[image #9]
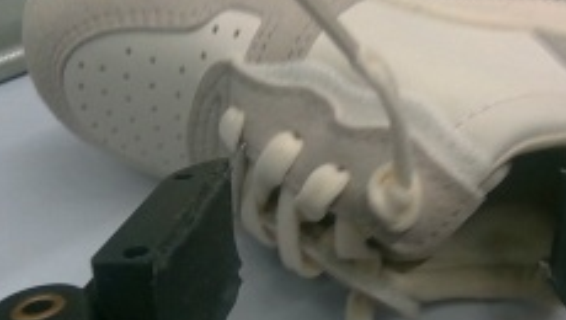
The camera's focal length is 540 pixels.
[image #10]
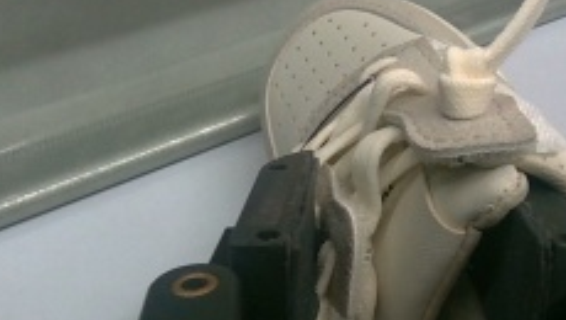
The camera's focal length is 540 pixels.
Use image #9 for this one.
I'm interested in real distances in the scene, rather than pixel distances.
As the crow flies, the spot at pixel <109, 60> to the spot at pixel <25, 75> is 10 cm.
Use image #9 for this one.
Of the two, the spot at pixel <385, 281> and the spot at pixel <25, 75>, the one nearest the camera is the spot at pixel <385, 281>.
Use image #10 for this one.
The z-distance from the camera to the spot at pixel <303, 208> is 9 cm.
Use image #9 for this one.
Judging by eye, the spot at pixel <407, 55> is 9 cm from the camera.
